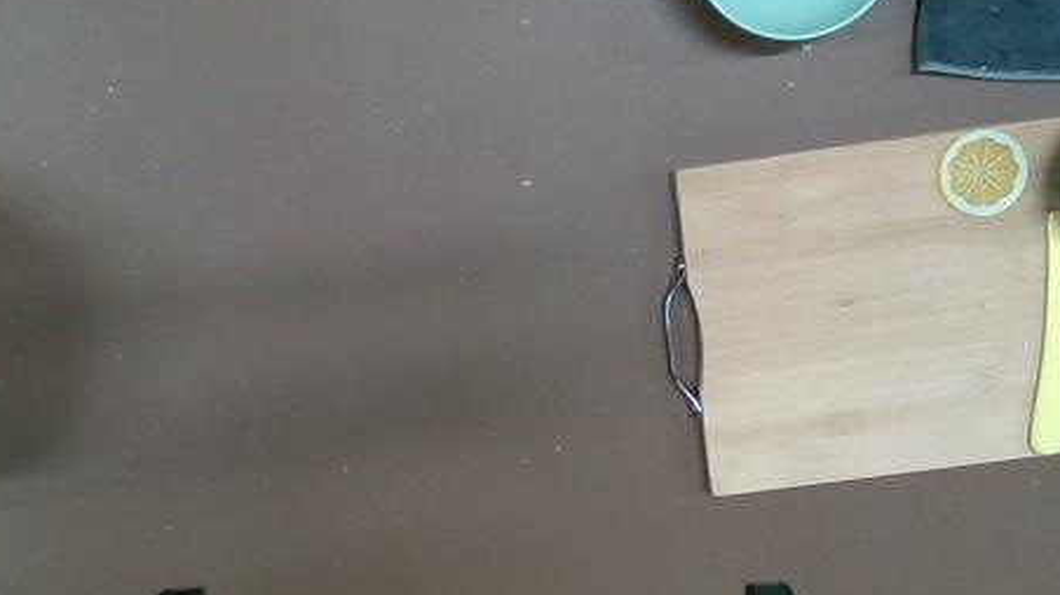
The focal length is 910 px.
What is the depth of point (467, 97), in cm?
61.6
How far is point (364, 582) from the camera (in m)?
0.684
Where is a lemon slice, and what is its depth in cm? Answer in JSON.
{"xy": [986, 167], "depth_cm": 60.7}
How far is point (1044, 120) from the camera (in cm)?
60.5
